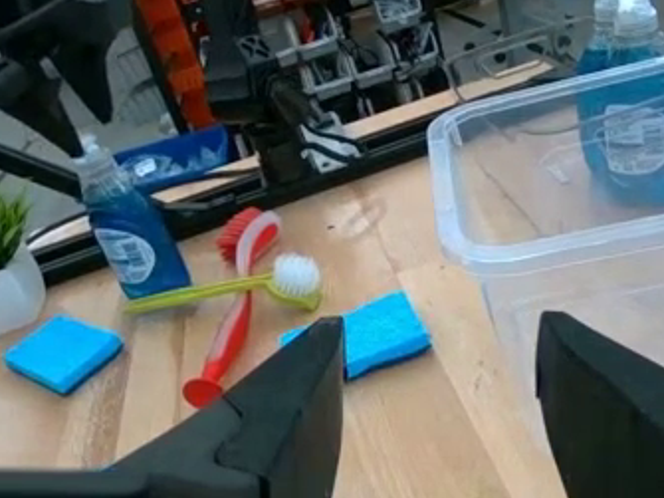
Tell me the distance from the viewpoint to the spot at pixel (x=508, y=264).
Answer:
about 26 centimeters
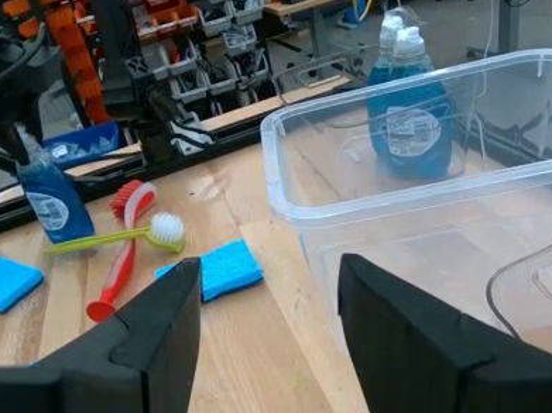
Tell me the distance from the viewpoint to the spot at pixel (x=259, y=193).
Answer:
about 60 centimeters
